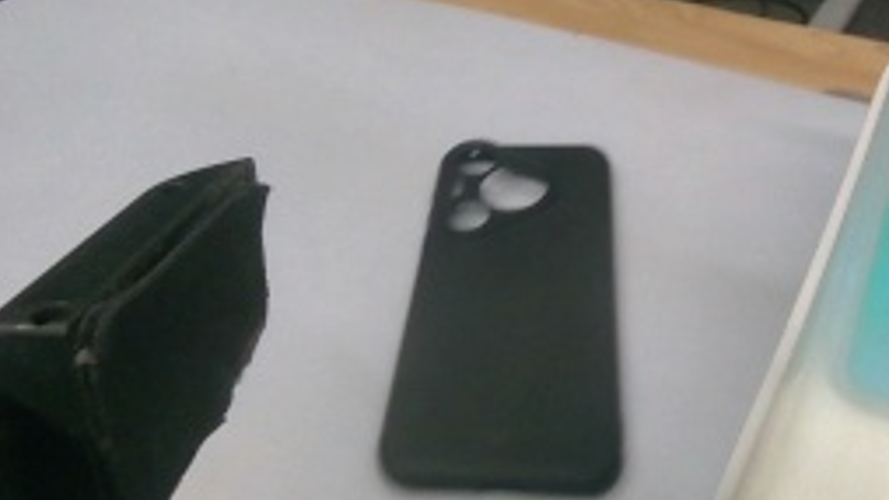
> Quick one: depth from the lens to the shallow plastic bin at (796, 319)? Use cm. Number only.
16.3
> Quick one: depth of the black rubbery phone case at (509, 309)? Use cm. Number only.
27.9
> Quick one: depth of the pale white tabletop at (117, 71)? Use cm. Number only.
45.4
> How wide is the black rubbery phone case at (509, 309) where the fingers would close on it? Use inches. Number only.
2.9
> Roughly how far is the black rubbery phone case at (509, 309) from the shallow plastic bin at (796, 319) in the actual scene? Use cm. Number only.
13.3
